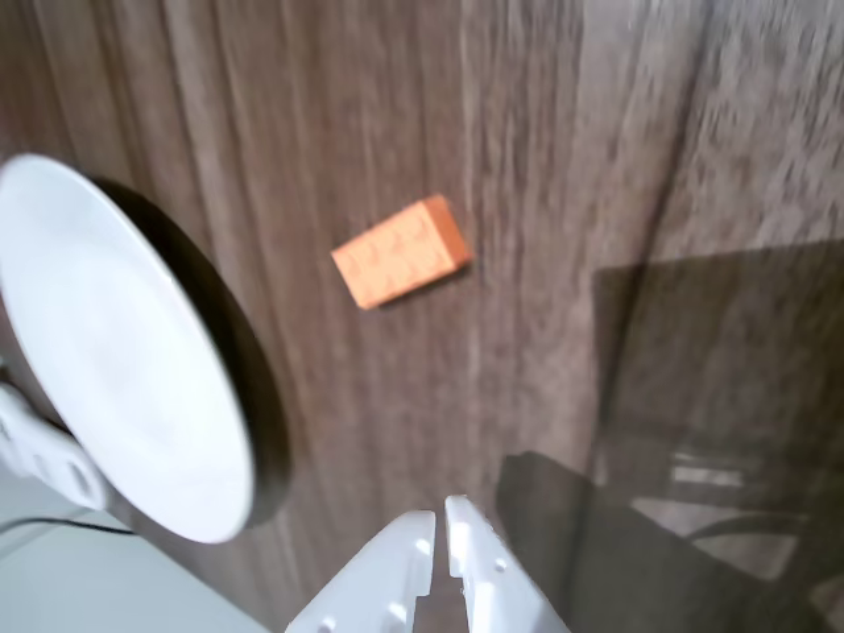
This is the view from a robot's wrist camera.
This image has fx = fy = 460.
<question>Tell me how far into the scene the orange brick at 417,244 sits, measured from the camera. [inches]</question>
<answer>approx. 4 inches</answer>
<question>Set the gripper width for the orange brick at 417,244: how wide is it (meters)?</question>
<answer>approx. 0.02 meters</answer>
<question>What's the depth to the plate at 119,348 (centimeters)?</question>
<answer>approx. 24 centimeters</answer>
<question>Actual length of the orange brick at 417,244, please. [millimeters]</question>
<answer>approx. 34 millimeters</answer>
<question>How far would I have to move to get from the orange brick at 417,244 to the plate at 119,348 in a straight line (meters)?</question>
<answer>approx. 0.20 meters</answer>
